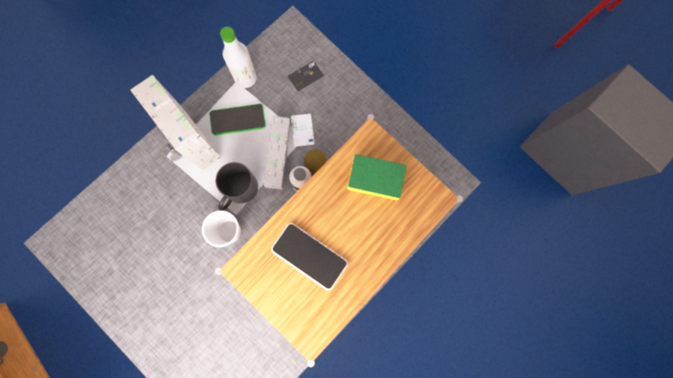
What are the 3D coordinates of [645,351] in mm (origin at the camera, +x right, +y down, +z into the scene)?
(1460, 769, 2001)

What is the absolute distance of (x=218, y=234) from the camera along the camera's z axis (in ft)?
3.557

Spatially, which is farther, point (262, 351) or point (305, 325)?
point (262, 351)

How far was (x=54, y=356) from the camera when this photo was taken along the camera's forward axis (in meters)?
1.899

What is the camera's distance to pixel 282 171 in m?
1.086

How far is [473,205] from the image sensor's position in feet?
6.840

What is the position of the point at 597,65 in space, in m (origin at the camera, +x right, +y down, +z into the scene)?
(1.372, -0.653, 2.234)

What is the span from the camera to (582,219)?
2095 mm

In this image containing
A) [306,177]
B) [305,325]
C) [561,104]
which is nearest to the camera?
[305,325]

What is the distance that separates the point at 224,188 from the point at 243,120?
0.191m

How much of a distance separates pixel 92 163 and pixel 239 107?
50.83 inches

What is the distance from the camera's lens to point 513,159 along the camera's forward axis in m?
2.131

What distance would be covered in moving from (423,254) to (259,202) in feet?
3.763

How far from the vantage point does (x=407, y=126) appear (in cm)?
115.8

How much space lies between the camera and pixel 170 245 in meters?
1.082

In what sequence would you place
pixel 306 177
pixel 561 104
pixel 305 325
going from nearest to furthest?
pixel 305 325 → pixel 306 177 → pixel 561 104

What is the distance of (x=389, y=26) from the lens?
7.299ft

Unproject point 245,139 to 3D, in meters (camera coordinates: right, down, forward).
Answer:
(-0.243, -0.133, 1.132)

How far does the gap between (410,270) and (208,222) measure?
1.242 m

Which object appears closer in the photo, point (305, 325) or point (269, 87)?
point (305, 325)

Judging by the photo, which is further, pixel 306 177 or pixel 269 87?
pixel 269 87

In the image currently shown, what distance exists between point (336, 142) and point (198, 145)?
361 mm

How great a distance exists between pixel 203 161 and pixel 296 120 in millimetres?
267
